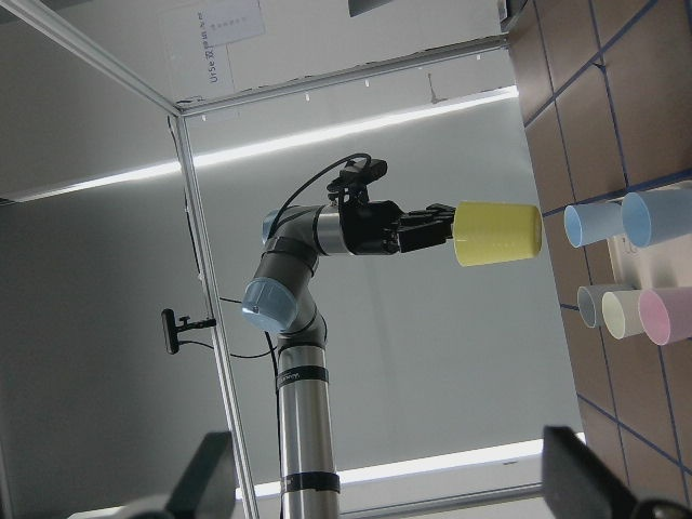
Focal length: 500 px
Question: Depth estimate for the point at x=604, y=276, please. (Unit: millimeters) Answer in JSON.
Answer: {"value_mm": 1009}

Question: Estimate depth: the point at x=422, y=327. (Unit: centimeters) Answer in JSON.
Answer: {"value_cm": 229.6}

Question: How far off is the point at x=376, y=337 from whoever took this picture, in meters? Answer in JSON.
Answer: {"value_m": 2.316}

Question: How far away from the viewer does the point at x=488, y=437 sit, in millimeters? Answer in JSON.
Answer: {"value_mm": 2300}

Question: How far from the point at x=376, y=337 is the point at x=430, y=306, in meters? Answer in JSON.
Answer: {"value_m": 0.288}

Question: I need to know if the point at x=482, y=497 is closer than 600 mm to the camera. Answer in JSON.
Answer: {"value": false}

